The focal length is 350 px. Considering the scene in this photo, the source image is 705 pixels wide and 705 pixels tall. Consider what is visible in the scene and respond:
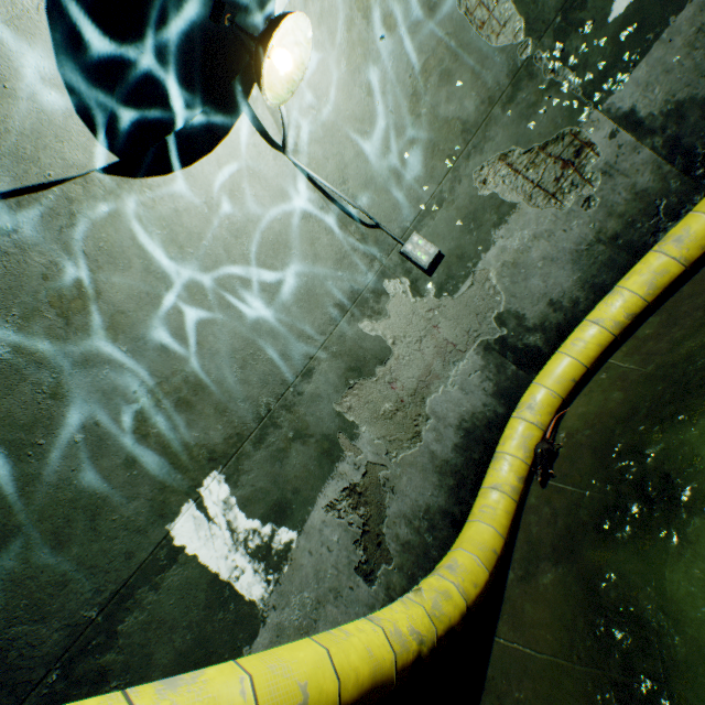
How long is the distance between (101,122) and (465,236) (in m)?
3.73

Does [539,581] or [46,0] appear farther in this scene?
[539,581]

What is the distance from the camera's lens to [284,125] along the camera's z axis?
2.81 m

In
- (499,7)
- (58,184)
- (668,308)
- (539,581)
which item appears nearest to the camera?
(58,184)

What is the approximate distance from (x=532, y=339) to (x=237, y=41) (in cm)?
422

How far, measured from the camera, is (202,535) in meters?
2.77

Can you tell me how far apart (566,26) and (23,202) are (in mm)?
5016

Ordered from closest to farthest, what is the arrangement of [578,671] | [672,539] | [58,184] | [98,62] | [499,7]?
[98,62] < [58,184] < [578,671] < [672,539] < [499,7]

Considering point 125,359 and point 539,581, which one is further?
point 539,581

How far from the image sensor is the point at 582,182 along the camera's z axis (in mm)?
4086

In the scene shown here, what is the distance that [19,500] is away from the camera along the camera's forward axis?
2.06 meters

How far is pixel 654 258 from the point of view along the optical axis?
12.6 ft

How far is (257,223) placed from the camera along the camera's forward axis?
3.46 meters

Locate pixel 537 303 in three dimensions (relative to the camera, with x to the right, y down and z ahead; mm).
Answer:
(2337, -621, 4465)

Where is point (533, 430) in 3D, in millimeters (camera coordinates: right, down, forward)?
(2082, 892, 4051)

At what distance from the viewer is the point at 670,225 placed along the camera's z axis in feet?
13.3

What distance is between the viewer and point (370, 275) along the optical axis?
14.3ft

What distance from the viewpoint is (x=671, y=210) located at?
4.00 metres

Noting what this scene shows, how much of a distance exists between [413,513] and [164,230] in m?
3.57

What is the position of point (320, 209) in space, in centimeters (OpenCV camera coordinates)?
(-36, -157, 388)

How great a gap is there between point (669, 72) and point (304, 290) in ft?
14.4

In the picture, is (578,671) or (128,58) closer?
(128,58)

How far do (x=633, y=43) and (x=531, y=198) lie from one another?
1.62 meters
